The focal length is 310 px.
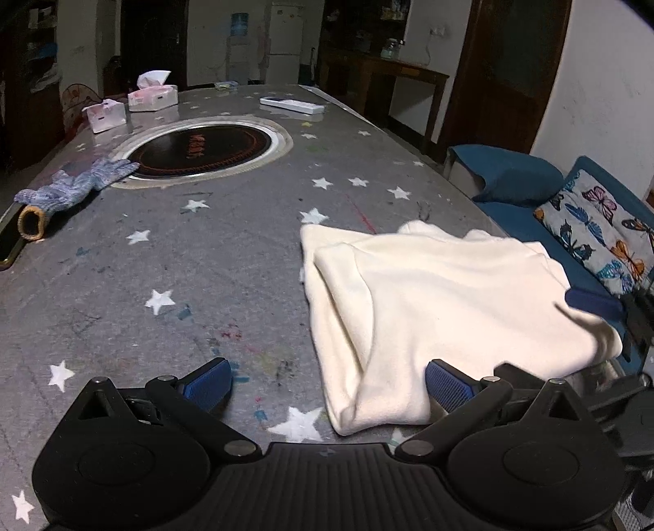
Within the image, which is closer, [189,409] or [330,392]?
[189,409]

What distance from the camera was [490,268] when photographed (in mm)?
237

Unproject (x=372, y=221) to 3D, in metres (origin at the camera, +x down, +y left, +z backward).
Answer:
(-0.064, -0.042, -0.292)

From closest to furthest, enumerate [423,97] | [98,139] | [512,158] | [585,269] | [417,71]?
[98,139]
[585,269]
[512,158]
[417,71]
[423,97]

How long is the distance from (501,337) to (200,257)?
22.9 cm

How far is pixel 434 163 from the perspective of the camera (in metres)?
2.25

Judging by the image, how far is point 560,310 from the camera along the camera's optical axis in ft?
0.67

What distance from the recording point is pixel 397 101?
100.66 inches

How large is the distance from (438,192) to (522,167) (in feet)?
3.36

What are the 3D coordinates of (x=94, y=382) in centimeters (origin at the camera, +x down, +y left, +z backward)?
(3.2, 7.9, -7.6)

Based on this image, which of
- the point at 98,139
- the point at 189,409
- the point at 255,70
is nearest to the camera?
the point at 189,409

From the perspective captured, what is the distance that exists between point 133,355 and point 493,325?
0.765 feet

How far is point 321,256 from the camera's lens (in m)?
0.21

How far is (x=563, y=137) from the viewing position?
119.3cm

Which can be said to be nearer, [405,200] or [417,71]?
[405,200]

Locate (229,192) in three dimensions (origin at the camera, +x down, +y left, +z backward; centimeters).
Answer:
(-10.1, 10.7, -30.3)

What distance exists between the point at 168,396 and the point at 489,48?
266.8 cm

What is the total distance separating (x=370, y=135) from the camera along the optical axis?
50.4 centimetres

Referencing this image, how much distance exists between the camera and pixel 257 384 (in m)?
0.16

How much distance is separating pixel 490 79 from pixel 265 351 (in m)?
2.53

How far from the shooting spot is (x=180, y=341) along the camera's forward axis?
6.83 inches

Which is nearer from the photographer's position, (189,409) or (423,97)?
(189,409)

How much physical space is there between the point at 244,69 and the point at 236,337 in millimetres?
4838
